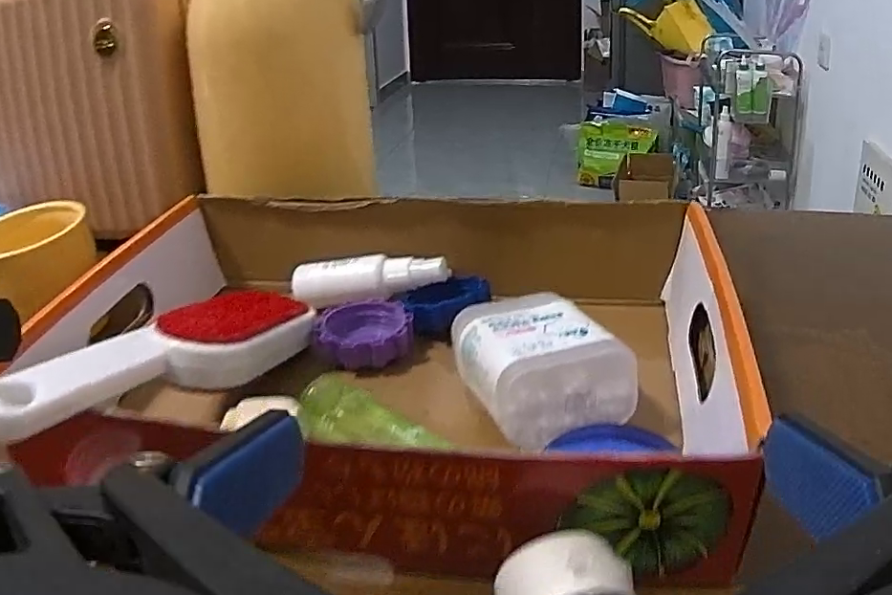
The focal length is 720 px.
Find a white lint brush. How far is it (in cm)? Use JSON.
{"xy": [172, 354], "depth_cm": 27.8}
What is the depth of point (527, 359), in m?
0.292
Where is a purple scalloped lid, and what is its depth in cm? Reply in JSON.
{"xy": [360, 332], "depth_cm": 37.7}
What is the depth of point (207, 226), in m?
0.443
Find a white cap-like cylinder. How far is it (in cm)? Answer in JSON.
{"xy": [566, 576], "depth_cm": 20.1}
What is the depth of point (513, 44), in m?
4.511
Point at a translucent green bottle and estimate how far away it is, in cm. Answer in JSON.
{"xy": [363, 416], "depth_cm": 28.9}
